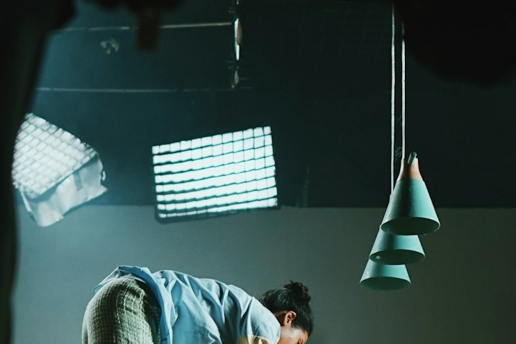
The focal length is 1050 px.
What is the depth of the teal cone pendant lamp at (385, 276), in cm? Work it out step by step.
Endpoints: (362, 274), (410, 282)
Actual size ≈ 23.2 cm
Size in pixels = sqrt((410 - 362)^2 + (282 - 274)^2) = 49 px
Distance = focal length * actual size / size in pixels = 1050 * 23.2 / 49 = 497.1 cm
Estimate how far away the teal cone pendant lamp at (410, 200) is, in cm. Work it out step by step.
Endpoints: (411, 154), (411, 235)
Actual size ≈ 34.7 cm
Size in pixels = 235 - 154 = 81 px
Distance = focal length * actual size / size in pixels = 1050 * 34.7 / 81 = 449.8 cm
